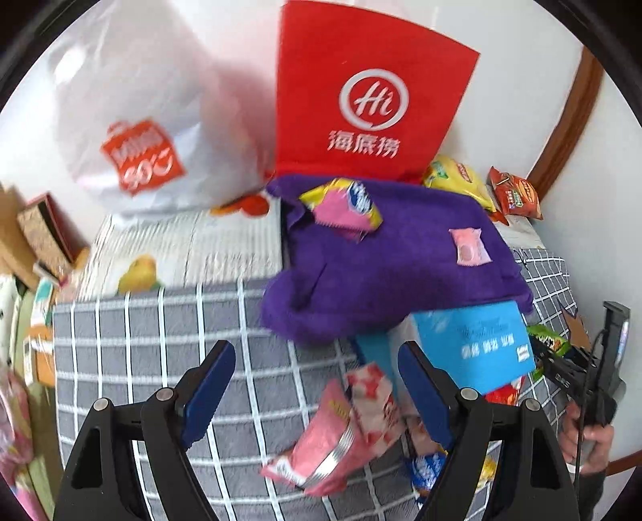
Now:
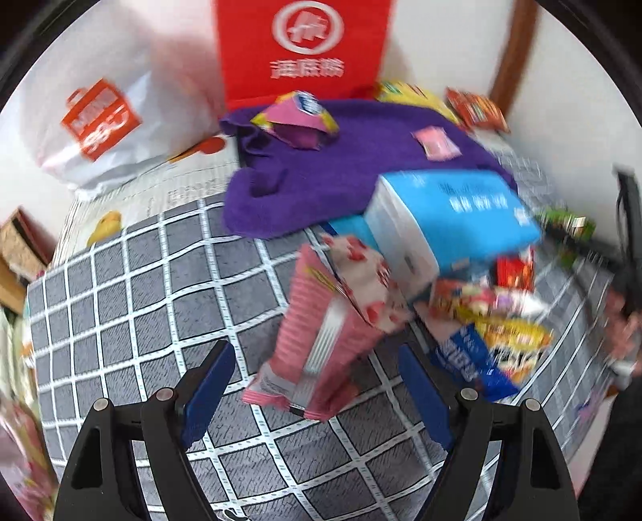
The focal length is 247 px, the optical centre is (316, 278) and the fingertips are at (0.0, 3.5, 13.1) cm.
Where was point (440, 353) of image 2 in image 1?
[415, 464]
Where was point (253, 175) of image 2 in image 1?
[293, 280]
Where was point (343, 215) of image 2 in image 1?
[369, 333]
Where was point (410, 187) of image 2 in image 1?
[432, 333]
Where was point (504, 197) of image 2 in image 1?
[513, 337]
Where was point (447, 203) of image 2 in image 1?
[458, 352]
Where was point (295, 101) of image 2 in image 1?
[348, 196]
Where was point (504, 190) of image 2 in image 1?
[515, 324]
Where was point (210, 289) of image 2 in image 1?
[242, 378]
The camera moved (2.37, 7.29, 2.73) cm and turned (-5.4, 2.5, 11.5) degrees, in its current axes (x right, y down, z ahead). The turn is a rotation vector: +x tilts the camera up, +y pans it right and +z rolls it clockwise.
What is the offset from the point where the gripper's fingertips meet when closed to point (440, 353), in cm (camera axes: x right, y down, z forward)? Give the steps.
Same point in image 1: (415, 464)
Lens distortion: too large to triangulate
Depth ~ 13.7 cm
Right of the camera ~ 7.9 cm
Down from the camera ~ 4.7 cm
Offset = (right, down, depth) - fingertips = (7.9, 4.7, 13.7) - (0.0, 3.5, 13.1) = (7.9, 1.2, 0.6) cm
Between the fingers? no
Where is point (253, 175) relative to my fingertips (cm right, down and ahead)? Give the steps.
Same point in image 1: (293, 280)
Lens distortion: too large to triangulate
Depth ~ 19.1 cm
Right of the camera ~ -5.3 cm
Down from the camera ~ -8.7 cm
Offset = (right, down, depth) - fingertips = (-5.3, -8.7, 19.1) - (0.0, 3.5, 13.1) = (-5.3, -12.2, 6.0) cm
Between the fingers? no
